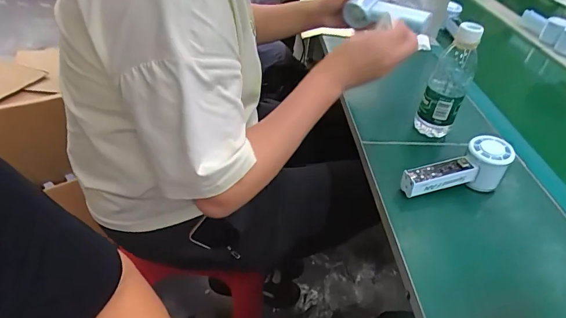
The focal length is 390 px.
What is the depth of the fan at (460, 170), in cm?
54.4
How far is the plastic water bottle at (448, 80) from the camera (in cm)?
60.7
